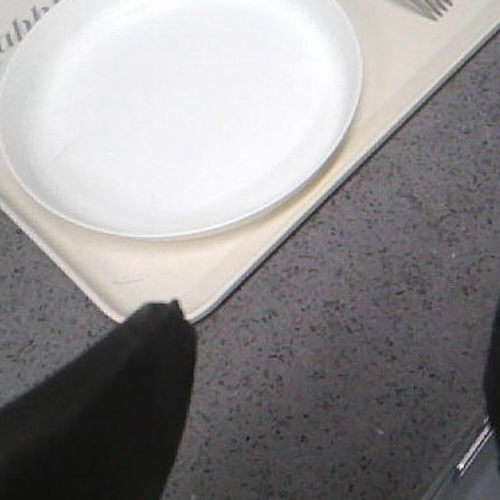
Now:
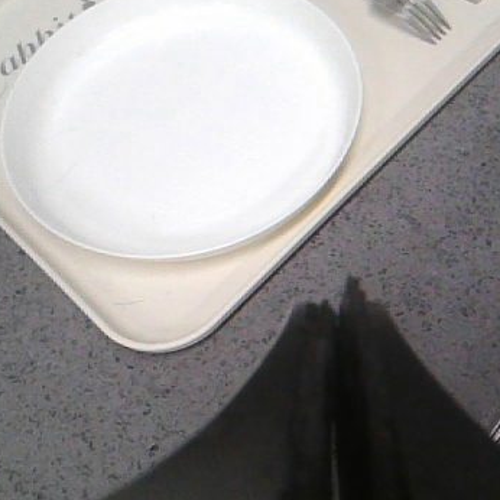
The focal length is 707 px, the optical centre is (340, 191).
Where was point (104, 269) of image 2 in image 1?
[103, 248]
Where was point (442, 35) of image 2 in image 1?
[444, 11]
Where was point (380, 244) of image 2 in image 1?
[381, 223]
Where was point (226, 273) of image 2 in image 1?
[225, 252]
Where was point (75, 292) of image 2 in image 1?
[74, 271]
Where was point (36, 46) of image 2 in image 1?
[32, 23]
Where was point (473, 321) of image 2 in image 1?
[473, 300]
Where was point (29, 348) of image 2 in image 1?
[28, 327]
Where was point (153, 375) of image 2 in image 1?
hidden
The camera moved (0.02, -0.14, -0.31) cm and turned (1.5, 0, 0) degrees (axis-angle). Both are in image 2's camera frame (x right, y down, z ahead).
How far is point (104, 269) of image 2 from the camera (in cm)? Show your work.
Match in image 1: (103, 248)
Lens distortion: small
Without the rotation = (103, 248) rotated by (-1.5, 0, 0) degrees = (102, 267)
Parallax in x = 102 - 104 = -2 px, too small to triangulate
Depth by eye: about 33.3 cm
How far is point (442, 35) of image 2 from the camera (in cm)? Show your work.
Match in image 1: (444, 11)
Lens distortion: small
Without the rotation = (444, 11) rotated by (-1.5, 0, 0) degrees = (443, 31)
Parallax in y = 31 - 35 = -4 px, too small to triangulate
Depth by eye: about 40.2 cm
